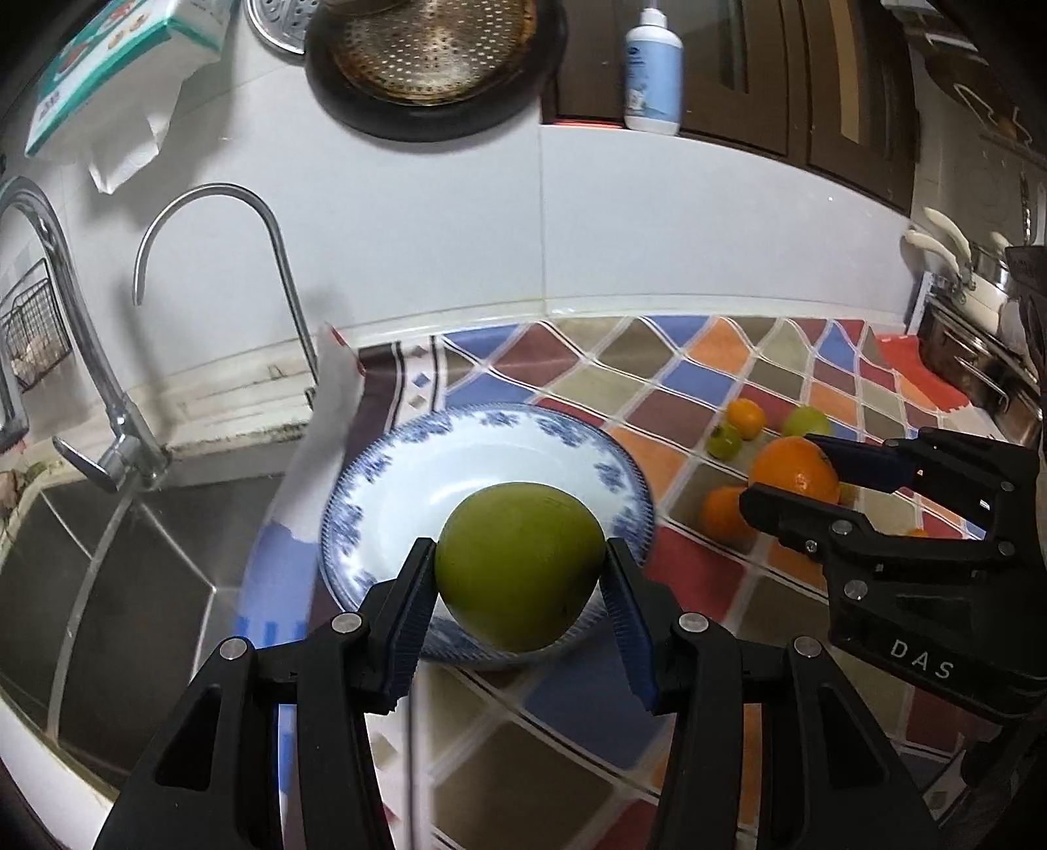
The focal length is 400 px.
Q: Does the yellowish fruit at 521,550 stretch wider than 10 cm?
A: Nope.
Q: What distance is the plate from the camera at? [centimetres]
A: 27.5 cm.
